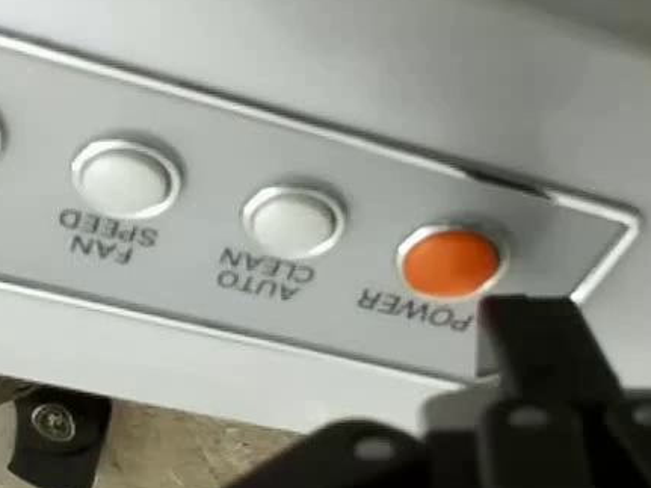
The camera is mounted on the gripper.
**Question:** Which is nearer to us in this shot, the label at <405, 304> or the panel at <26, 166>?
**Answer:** The panel

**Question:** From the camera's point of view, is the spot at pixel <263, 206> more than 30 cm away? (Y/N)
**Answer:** N

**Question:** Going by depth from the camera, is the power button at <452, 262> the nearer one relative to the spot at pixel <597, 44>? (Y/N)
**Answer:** N

